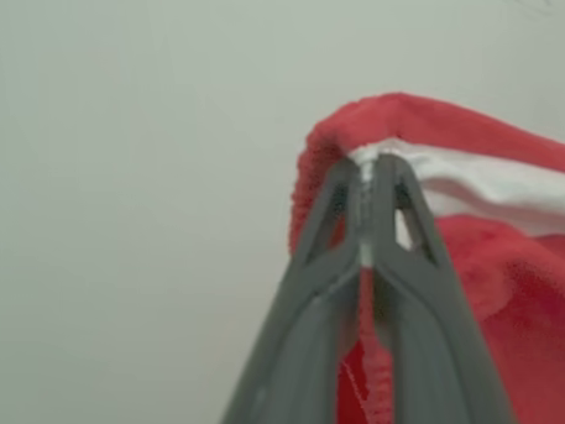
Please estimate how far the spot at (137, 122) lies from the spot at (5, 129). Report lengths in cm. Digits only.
6
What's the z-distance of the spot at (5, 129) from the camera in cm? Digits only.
30
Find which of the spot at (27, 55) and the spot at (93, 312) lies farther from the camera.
spot at (93, 312)
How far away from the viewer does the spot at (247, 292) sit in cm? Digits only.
40
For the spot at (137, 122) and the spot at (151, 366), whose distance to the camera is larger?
spot at (151, 366)
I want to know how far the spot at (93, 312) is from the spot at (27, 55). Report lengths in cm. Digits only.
14
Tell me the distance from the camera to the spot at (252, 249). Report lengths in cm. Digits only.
39
